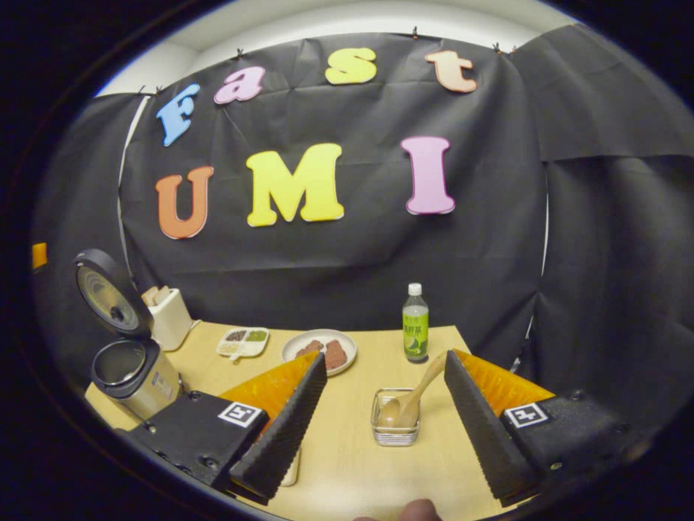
Distance of the point at (338, 198) from the lens? Around 77.9 cm.
If you measured straight from the point at (546, 373) to the point at (567, 278) with a ruler, what would you get? The distance is about 44.0 cm.
The point at (387, 129) or the point at (364, 439), which one's closer? Pretty sure it's the point at (364, 439).
Along the viewing direction, how far away is the point at (333, 352)? Roughly 58.3 cm.
Checking: how far is the point at (546, 373) from my camera right now? Roughly 57.9 cm.
Depth reading at the point at (567, 278)? 54.8 cm, roughly.
